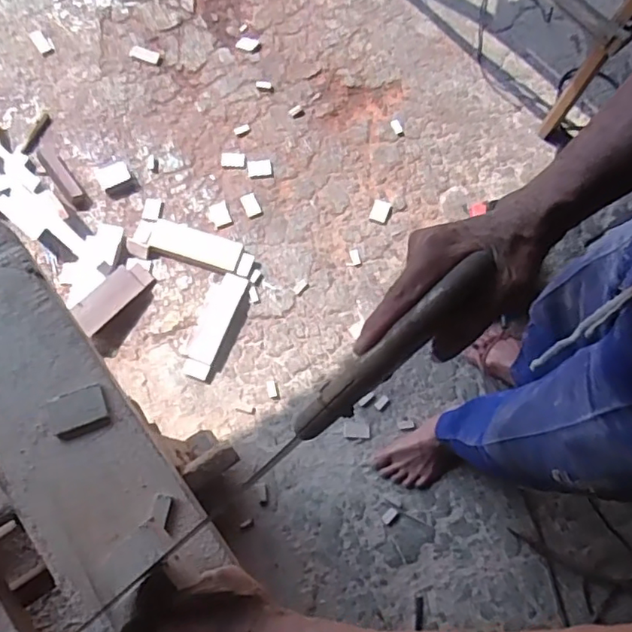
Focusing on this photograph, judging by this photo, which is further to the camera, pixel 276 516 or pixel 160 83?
pixel 160 83

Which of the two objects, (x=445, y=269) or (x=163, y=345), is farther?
(x=163, y=345)

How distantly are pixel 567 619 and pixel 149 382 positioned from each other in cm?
98.7

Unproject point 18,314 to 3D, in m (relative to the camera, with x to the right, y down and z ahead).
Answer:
(-0.307, -0.002, 0.604)

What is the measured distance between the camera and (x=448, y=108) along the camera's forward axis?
148.8 centimetres

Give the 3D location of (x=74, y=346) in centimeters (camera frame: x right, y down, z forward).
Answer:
(-24.9, 3.1, 60.2)

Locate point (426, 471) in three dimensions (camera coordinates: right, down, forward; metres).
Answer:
(0.232, 0.326, 1.228)

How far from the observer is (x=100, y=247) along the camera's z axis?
4.304 ft

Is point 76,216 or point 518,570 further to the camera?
point 76,216

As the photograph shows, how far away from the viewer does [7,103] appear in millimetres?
1449

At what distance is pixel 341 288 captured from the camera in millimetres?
1362

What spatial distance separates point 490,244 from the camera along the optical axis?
1.227 ft

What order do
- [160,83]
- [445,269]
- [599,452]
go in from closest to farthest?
1. [445,269]
2. [599,452]
3. [160,83]

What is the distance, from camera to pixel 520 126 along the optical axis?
4.809 feet

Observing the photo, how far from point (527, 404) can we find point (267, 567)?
686 millimetres

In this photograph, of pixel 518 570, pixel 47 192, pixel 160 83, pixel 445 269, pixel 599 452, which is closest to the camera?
pixel 445 269

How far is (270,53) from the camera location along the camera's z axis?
59.37 inches

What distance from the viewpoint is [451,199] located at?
56.13 inches

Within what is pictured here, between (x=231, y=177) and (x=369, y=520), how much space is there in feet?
2.80

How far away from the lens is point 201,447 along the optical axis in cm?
95.9

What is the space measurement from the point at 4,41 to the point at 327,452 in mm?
1315

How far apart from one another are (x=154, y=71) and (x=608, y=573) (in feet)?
5.08

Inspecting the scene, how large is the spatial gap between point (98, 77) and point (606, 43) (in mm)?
1166
